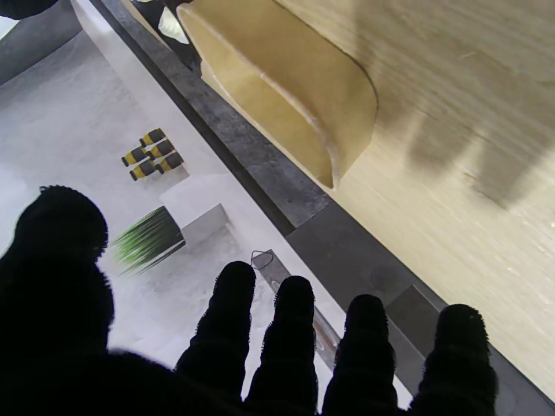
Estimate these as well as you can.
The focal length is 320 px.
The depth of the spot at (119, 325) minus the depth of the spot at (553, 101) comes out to 36 cm.
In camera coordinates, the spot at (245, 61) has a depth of 18 cm.
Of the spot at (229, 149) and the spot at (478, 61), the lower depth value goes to the spot at (478, 61).
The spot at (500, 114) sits 14 cm from the camera.
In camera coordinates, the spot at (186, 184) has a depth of 55 cm.
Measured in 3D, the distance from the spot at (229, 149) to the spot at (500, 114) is 48 cm.
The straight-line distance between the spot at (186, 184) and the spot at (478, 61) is 49 cm.
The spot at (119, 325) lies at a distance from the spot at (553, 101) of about 54 cm.
